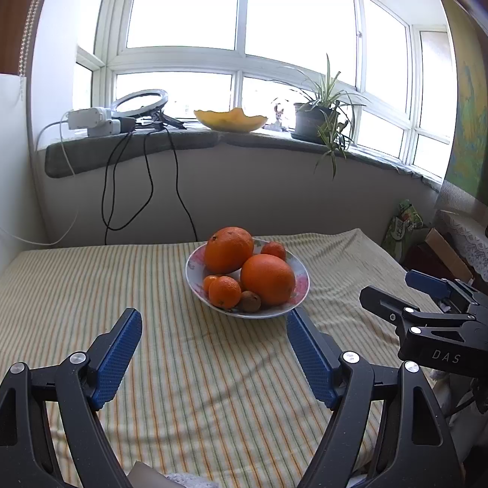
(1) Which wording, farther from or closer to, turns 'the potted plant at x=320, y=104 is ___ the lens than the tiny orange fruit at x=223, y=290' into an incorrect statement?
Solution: Closer to.
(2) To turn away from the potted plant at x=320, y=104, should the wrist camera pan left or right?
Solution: Left.
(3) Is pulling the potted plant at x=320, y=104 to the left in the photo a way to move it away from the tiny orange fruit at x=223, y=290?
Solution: No.
